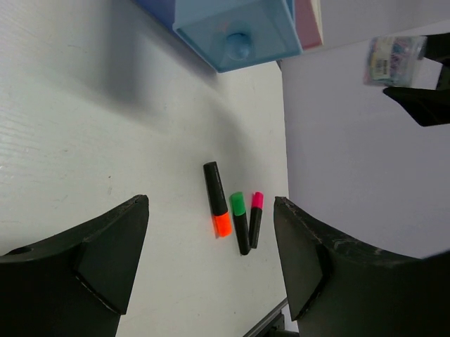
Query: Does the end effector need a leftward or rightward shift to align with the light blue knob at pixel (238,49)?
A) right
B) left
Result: A
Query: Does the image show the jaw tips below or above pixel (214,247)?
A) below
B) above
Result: B
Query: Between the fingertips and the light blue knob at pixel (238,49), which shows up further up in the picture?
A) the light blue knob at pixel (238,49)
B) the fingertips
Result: A
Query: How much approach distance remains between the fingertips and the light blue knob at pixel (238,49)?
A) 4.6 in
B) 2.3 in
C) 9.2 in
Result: A
